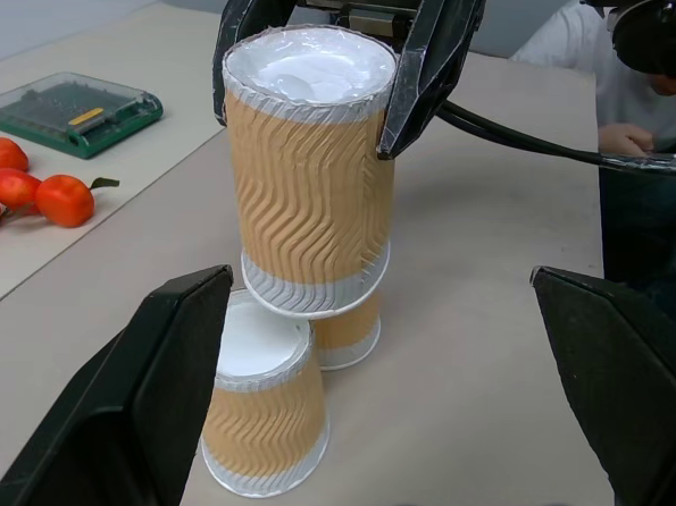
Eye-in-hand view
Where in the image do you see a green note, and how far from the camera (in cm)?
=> I can't see the green note here.
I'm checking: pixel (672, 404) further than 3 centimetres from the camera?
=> yep
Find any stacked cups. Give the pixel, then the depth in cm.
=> (303, 207), 14 centimetres
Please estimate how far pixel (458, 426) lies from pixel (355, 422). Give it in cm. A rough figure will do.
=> 6 centimetres
